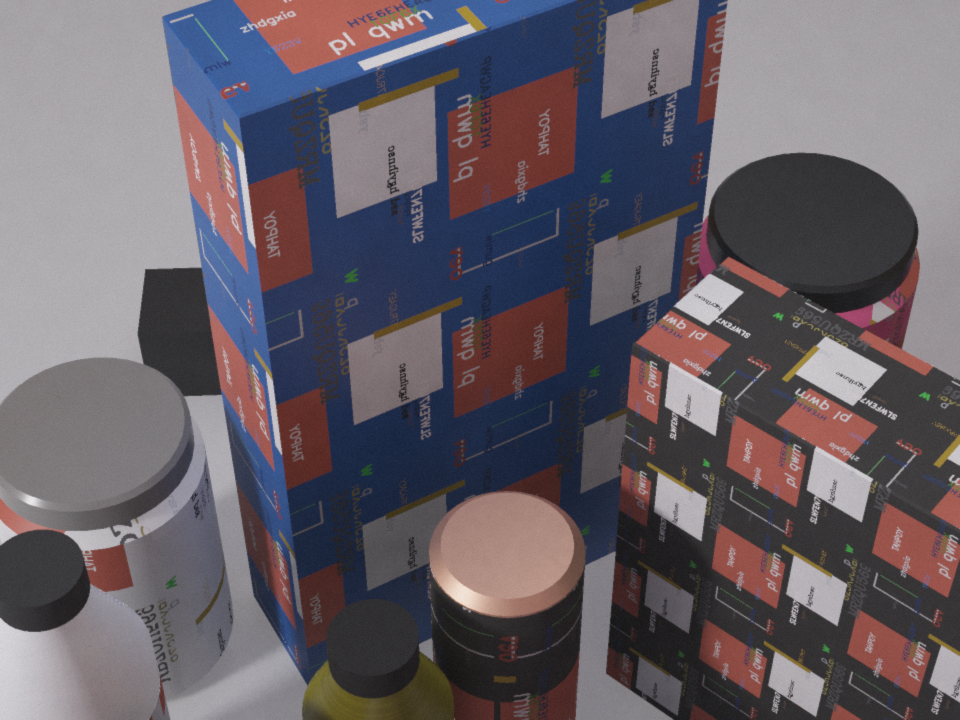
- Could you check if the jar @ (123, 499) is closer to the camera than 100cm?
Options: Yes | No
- Yes
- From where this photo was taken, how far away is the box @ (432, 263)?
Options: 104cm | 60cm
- 60cm
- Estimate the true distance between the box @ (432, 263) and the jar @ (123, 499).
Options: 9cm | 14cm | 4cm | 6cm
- 14cm
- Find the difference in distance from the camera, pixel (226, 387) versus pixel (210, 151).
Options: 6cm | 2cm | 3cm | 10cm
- 10cm
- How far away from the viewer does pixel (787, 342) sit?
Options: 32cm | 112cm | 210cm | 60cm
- 60cm
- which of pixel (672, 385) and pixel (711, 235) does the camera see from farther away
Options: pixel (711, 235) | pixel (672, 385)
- pixel (711, 235)
